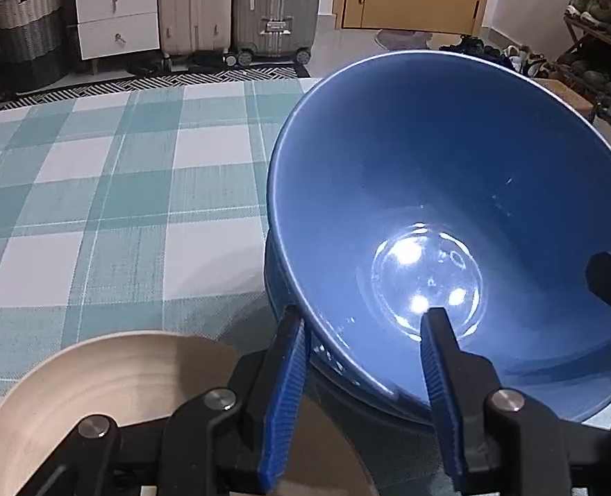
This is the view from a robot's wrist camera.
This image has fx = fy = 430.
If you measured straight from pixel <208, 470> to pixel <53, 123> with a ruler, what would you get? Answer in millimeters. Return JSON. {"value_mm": 633}
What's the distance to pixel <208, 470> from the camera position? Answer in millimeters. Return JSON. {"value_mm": 65}
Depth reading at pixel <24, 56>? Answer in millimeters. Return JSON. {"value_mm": 1618}
